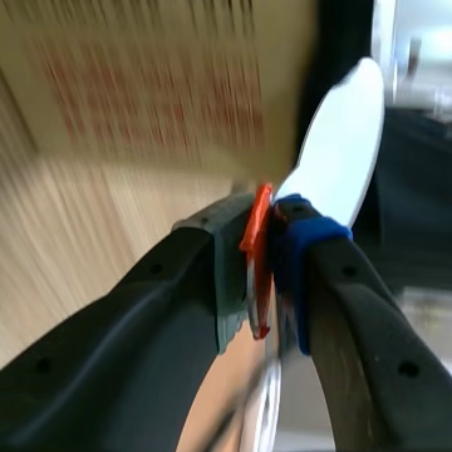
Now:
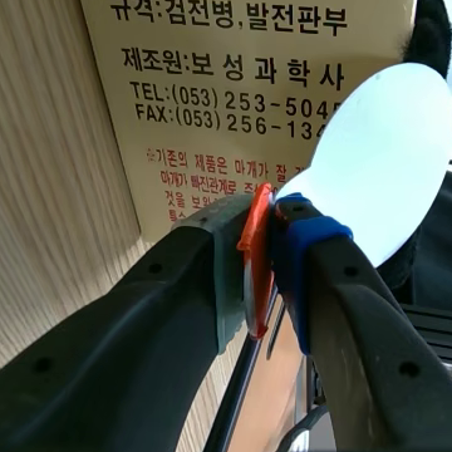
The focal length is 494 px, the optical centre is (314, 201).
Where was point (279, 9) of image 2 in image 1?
out of view
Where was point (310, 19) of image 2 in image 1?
out of view
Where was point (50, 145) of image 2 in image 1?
out of view
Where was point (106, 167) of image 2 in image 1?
out of view
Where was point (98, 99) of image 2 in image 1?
out of view
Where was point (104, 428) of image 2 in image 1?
on the gripper
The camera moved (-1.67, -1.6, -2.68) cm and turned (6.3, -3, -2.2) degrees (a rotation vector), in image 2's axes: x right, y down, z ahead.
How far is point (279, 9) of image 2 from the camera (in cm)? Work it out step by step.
Match in image 1: out of view, so can't triangulate
Depth by eye ≈ 13.6 cm
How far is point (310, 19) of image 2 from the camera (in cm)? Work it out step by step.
Match in image 1: out of view, so can't triangulate
Depth by eye ≈ 13.6 cm
